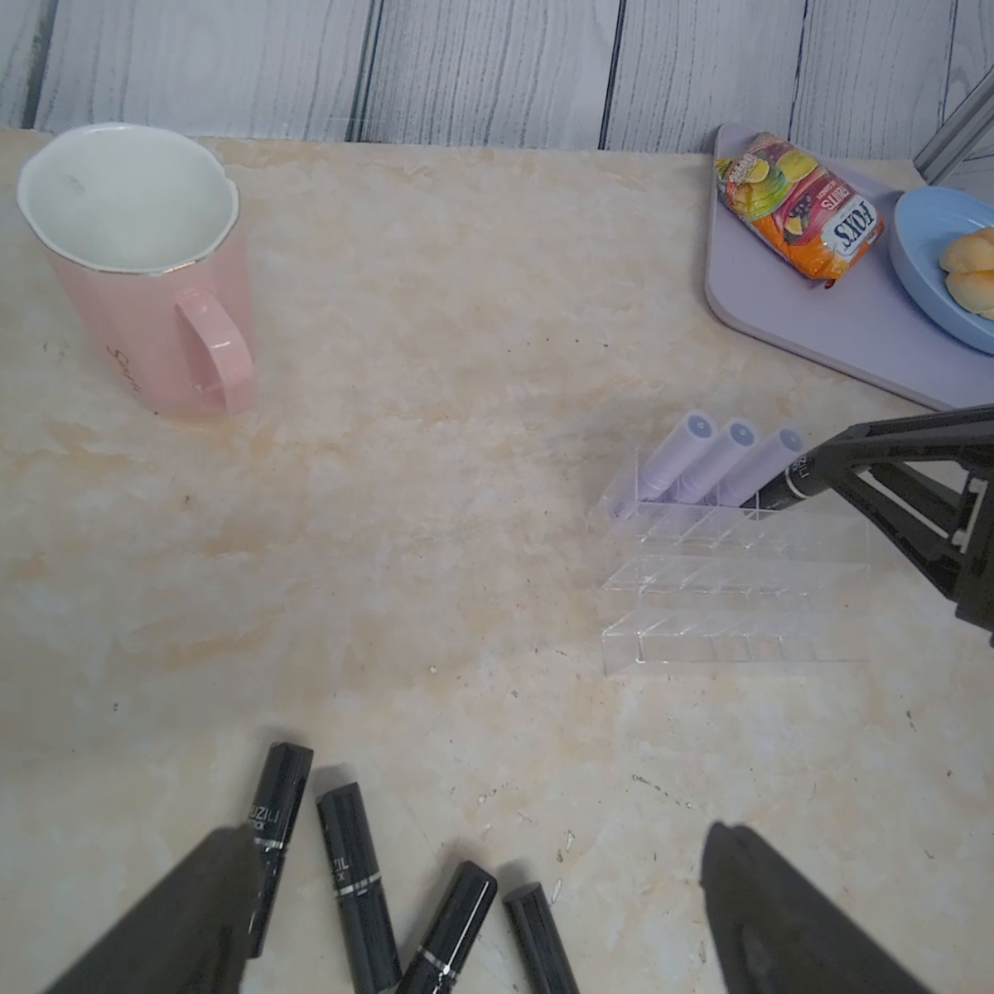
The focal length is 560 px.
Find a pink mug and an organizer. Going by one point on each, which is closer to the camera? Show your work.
Pink mug: at (127, 198), depth ≈ 24.0 cm
Organizer: at (713, 615), depth ≈ 33.6 cm
Depths: 24.0 < 33.6
Closer to the camera: pink mug
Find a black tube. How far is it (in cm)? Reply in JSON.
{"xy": [288, 764], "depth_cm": 24.3}
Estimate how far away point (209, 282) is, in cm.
23.0
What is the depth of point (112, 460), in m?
0.291
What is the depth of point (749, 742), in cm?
31.0
